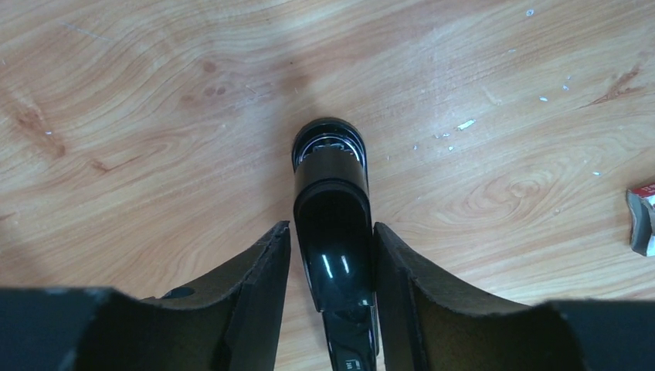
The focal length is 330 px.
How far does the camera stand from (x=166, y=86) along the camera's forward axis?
0.155 metres

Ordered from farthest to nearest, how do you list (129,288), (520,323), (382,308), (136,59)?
(129,288), (136,59), (382,308), (520,323)

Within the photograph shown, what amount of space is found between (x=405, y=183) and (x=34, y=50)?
0.184 metres

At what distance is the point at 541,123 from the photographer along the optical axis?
16.5 centimetres

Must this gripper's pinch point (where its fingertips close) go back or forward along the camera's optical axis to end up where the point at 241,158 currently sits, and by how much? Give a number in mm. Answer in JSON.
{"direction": "forward", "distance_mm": 20}

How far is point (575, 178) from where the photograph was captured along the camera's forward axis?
0.581ft

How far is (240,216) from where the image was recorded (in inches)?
7.12

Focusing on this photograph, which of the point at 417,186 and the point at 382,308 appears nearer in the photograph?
the point at 382,308

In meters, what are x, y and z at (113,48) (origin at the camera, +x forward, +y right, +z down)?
(0.148, -0.099, -0.063)

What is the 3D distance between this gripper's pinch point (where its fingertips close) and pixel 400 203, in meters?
0.049

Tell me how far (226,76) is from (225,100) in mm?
11

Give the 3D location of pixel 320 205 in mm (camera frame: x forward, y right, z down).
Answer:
(116, -4, 6)

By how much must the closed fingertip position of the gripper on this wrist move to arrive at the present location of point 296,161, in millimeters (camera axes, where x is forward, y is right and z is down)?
(6, -16, -30)

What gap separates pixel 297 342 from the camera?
21.7 centimetres

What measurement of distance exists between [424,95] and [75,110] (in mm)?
167

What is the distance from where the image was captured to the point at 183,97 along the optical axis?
6.17 inches

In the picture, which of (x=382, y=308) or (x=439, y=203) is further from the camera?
(x=439, y=203)

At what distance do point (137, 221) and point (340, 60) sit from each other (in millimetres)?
137

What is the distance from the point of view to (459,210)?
183 mm

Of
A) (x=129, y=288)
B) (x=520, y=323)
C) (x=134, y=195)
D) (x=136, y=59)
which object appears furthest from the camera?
(x=129, y=288)

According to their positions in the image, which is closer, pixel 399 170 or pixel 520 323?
pixel 520 323

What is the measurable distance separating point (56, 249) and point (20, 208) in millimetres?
28

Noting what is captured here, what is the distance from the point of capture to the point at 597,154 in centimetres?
17.2

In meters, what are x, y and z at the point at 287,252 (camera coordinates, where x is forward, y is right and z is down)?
(0.122, -0.017, 0.023)

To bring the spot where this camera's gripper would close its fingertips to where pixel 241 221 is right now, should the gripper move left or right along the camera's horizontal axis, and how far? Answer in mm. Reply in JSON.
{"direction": "left", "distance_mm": 49}

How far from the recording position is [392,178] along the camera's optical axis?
0.175 m

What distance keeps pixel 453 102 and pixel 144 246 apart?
18.2cm
